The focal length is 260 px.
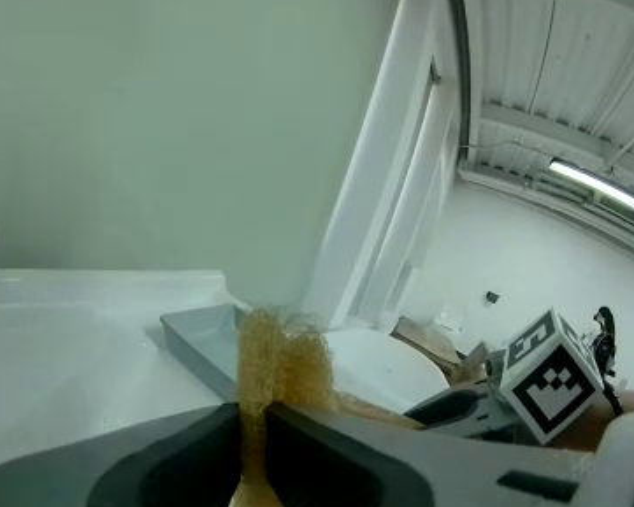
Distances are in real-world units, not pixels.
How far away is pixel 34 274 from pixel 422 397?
160.4 cm

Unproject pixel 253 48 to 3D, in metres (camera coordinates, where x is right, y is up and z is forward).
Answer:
(-0.128, 0.516, 0.568)

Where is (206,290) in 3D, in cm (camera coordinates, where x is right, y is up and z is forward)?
(-22.0, -7.4, 49.8)

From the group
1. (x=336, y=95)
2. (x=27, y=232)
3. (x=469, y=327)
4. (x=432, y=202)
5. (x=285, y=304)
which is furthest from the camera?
(x=469, y=327)

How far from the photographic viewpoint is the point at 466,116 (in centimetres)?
283.4

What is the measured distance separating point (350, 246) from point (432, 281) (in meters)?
3.14

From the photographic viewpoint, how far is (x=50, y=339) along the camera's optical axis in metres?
0.19

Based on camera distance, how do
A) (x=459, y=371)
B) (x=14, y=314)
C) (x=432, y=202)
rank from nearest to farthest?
(x=14, y=314) → (x=459, y=371) → (x=432, y=202)

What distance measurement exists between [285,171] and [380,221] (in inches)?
26.53

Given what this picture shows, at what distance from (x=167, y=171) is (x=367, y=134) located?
1064 millimetres

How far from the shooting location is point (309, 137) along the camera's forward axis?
3.007ft

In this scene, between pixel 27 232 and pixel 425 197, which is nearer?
pixel 27 232

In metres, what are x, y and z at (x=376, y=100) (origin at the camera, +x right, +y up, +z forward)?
(0.322, 0.755, 1.279)

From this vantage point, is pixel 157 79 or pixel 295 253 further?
pixel 295 253

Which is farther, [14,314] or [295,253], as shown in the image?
[295,253]

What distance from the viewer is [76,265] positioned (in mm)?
359

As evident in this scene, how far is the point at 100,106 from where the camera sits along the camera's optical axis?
1.062 feet

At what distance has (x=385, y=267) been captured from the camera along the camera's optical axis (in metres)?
2.25

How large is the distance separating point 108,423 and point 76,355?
0.344 ft

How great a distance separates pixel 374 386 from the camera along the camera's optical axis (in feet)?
1.29

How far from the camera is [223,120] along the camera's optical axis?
0.57 m

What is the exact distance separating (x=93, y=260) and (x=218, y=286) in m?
0.26

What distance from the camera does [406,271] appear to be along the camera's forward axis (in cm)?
295.8
